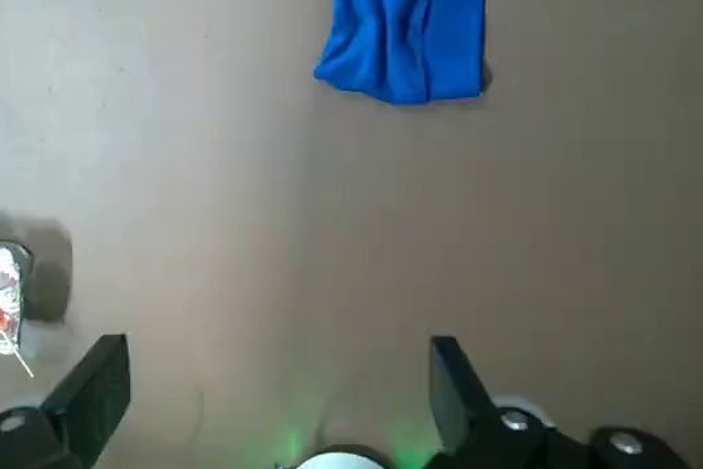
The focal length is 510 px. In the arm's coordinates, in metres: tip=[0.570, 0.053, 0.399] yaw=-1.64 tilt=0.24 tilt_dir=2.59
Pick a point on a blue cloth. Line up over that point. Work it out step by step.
Blue cloth: at (406, 38)
Where the gripper would land: (346, 92)
Error right in the picture ≈ 0.058 m
Error up in the picture ≈ 0.055 m
Picture right, in the arm's axes = (cos(yaw), sin(yaw)) = (cos(-1.64), sin(-1.64)) = (-0.069, -0.998)
Picture up, in the arm's axes = (-sin(yaw), cos(yaw)) = (0.998, -0.069)
Move = error right × picture right + error up × picture up = 0.058 × (-0.069, -0.998) + 0.055 × (0.998, -0.069) = (0.051, -0.062) m
Target = tip + move = (0.570, 0.053) + (0.051, -0.062) = (0.621, -0.009) m
Distance to move = √(0.051² + (-0.062)²) = 0.080 m
Lined up before the move (within 0.02 m)? 0.080 ≥ 0.02, so no
